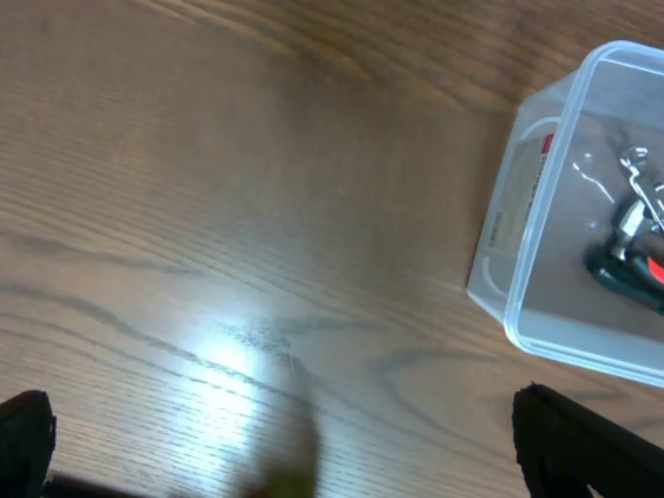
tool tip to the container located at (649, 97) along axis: 24.0cm.
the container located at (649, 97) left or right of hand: Right.
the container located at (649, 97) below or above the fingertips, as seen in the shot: Above.
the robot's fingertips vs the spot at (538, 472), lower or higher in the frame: Higher.
